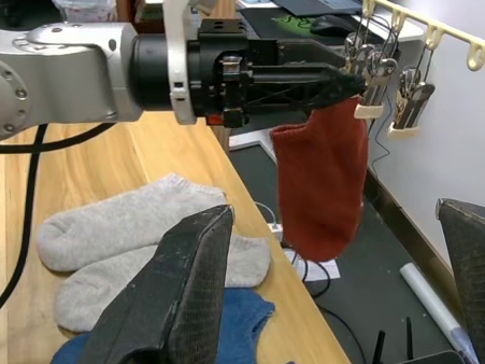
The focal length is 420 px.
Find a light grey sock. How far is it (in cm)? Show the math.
Position in the image: (77, 237)
Edges: (38, 252), (220, 189)
Apparent size = √((220 - 38)² + (252 - 189)²) = 193 px
Real size ≈ 18.5 cm
Depth = focal length · real size / apparent size = 420 · 18.5 / 193 = 40.3 cm
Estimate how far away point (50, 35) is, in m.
0.238
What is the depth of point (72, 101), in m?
0.245
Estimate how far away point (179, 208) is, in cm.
44.4
